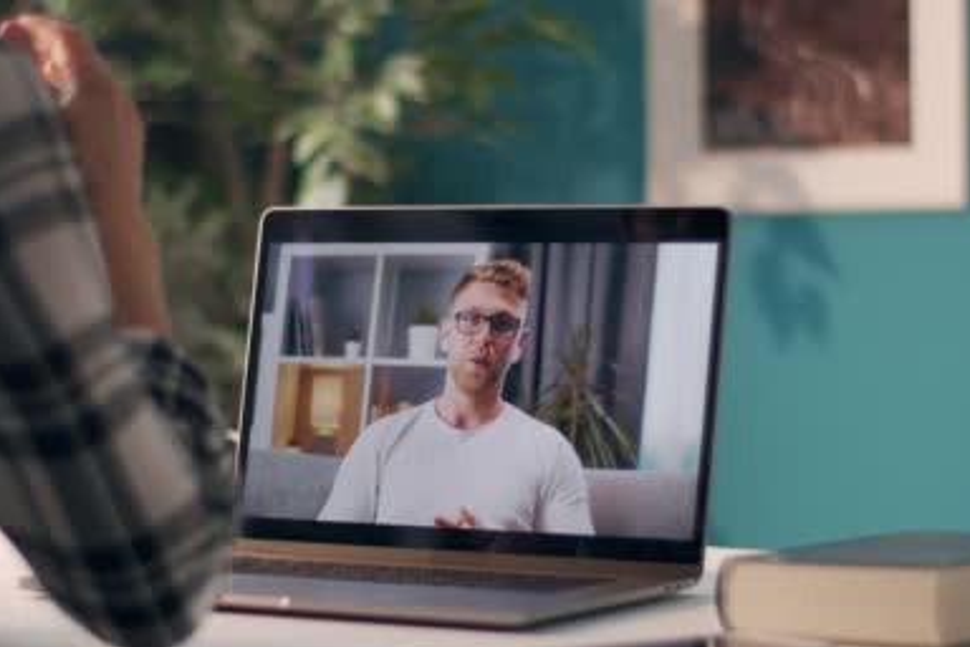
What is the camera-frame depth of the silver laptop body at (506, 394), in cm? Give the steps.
Edge pixels: (242, 410), (716, 410)
Physical size across the line of sight ≈ 30.0 cm
Size in pixels = 716 − 242 = 474 px
Focal length ≈ 3500 px
Distance = focal length × physical size ÷ size in pixels = 3500 × 30.0 ÷ 474 = 221.5 cm
